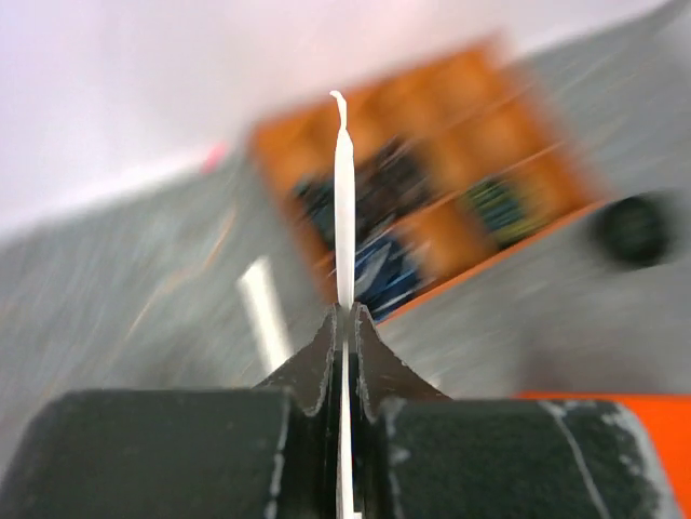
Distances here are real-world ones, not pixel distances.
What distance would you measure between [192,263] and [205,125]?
0.15 meters

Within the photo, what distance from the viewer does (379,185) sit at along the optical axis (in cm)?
46.2

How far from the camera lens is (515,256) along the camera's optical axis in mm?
537

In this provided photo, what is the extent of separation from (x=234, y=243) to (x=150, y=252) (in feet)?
0.31

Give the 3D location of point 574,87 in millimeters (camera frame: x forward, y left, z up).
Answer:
(627, -334, 260)

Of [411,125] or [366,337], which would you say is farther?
[411,125]

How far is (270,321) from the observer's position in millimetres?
475

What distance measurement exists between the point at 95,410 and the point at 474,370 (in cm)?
49.8

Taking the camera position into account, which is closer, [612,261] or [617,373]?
[617,373]

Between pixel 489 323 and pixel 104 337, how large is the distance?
17.08 inches

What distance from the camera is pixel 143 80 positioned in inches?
14.56

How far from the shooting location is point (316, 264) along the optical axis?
449 mm

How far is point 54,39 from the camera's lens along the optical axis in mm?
303

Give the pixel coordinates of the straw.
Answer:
(343, 216)

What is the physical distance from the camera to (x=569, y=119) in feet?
2.00

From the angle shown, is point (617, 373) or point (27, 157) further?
point (617, 373)

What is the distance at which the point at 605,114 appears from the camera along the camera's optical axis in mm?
621

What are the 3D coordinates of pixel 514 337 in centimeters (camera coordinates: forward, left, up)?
(50.7, -19.6, -9.2)
